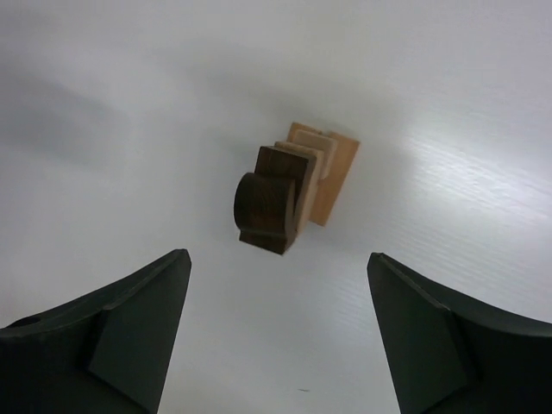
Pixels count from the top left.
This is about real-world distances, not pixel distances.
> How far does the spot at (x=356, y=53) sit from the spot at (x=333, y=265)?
176 millimeters
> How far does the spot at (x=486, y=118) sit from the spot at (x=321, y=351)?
242 millimeters
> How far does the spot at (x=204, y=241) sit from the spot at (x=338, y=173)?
146 millimeters
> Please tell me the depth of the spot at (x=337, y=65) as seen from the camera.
269 millimeters
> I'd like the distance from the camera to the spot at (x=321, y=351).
320 millimeters
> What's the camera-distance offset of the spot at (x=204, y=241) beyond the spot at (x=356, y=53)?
68 millimeters
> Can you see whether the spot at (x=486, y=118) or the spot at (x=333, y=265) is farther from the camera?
the spot at (x=333, y=265)
